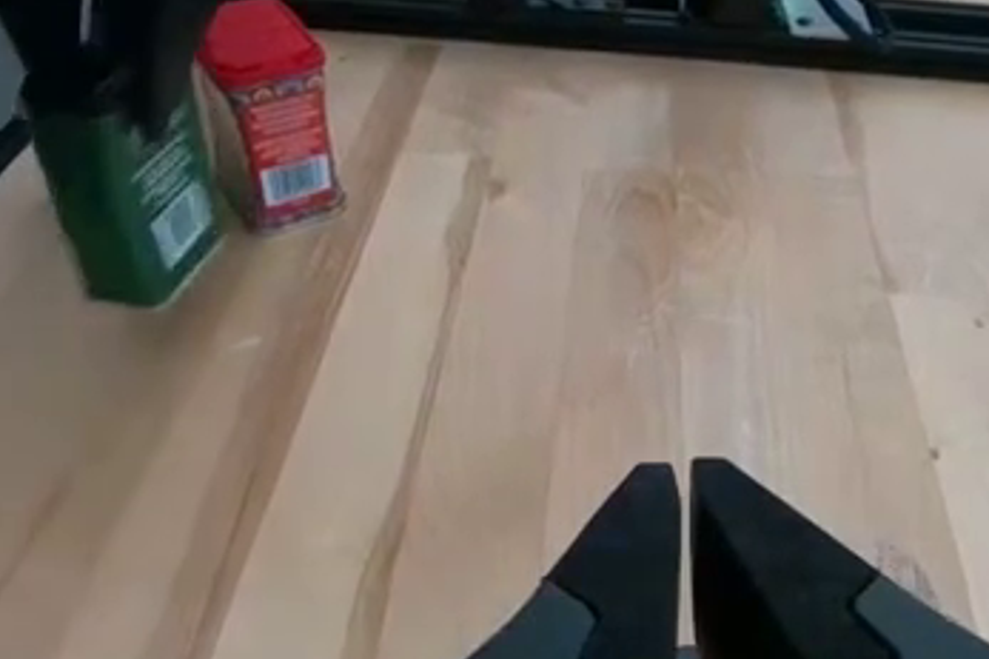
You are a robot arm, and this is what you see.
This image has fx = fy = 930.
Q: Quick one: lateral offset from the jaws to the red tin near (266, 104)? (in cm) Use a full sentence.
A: The side-to-side move that centers the gripper on the red tin near (266, 104) is 14.2 cm left.
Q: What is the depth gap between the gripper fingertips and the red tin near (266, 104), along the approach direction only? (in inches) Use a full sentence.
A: Projected onto the approach axis, the distance from the fingertips to the red tin near (266, 104) comes to 11.4 in.
